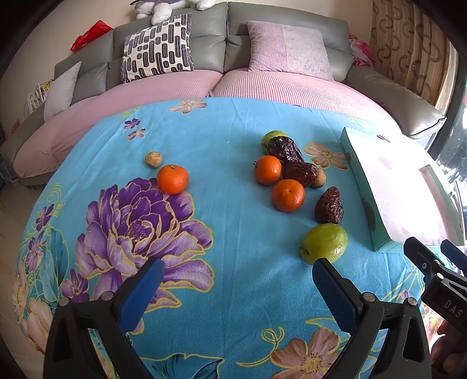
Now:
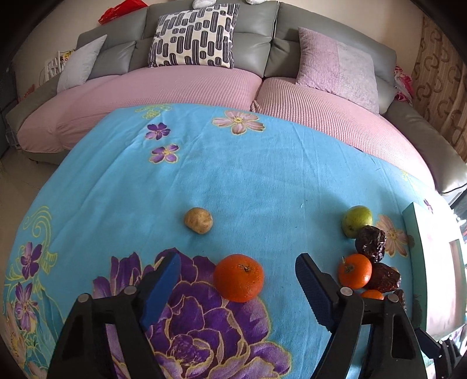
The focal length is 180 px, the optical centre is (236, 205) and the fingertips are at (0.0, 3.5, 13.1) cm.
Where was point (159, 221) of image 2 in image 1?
[132, 166]
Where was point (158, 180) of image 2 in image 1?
[132, 147]
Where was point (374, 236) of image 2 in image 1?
[277, 140]
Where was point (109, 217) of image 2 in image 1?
[101, 173]
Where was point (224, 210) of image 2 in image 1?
[171, 152]
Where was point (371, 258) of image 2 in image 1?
[280, 157]
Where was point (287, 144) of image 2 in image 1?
[224, 110]
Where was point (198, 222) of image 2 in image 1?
[151, 158]
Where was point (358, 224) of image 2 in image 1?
[270, 140]
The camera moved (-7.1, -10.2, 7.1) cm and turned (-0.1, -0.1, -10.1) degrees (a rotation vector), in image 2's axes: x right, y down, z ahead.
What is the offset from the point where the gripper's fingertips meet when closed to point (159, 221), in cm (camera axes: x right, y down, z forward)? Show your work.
Match in image 1: (132, 166)
Lens distortion: too large to triangulate
Depth by eye ≈ 16.3 cm
Right of the camera ≈ -7.5 cm
Down from the camera ≈ 1.5 cm
From the fingertips = (right, down, depth) - fingertips = (-7.5, 1.5, 16.3) - (0.0, 3.5, 13.1) = (-7.5, -2.0, 3.2) cm
Between the fingers? no
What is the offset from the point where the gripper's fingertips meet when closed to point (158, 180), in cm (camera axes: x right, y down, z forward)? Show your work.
Match in image 1: (132, 147)
Lens distortion: too large to triangulate
Depth by eye ≈ 19.1 cm
Right of the camera ≈ -9.0 cm
Down from the camera ≈ -3.0 cm
From the fingertips = (right, down, depth) - fingertips = (-9.0, -3.0, 19.1) - (0.0, 3.5, 13.1) = (-9.0, -6.5, 6.0) cm
Between the fingers? no
